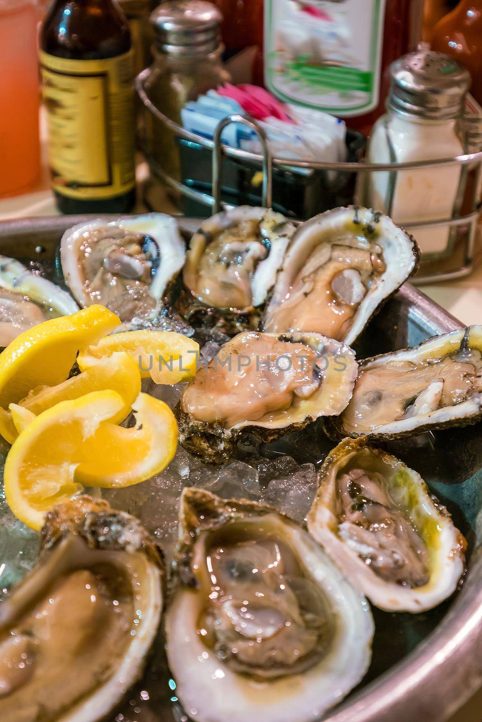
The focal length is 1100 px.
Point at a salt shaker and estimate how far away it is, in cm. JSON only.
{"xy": [420, 141], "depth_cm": 54.6}
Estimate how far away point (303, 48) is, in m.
0.607
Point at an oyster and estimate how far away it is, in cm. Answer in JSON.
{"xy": [263, 391], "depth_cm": 45.1}
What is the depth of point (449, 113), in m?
0.537
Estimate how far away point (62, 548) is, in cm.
38.3
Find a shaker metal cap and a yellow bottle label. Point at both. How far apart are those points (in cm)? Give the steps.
Shaker metal cap: at (428, 85), depth ≈ 52.8 cm
Yellow bottle label: at (90, 125), depth ≈ 59.1 cm
Offset across the image ≈ 17.1 cm
Depth offset = 59.1 - 52.8 = 6.3 cm
Total distance = √(offset across the image² + depth offset²) = √(17.1² + 6.3²) = 18.2 cm
